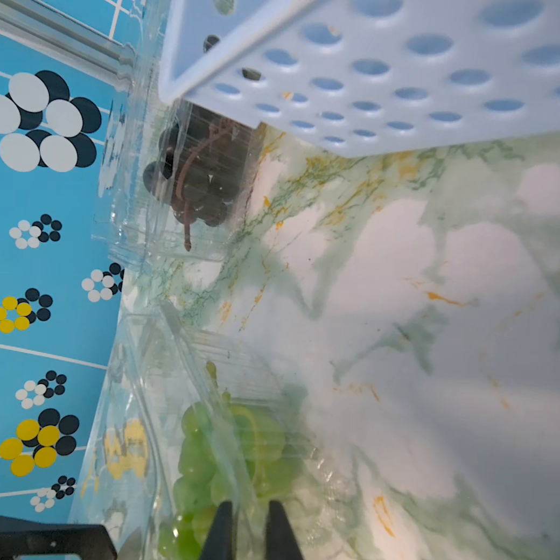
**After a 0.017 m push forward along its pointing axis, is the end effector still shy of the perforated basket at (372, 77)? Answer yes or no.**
Yes

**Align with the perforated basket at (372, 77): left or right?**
right

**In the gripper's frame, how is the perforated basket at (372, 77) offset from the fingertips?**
Right: 0.031 m; up: 0.097 m; forward: 0.041 m

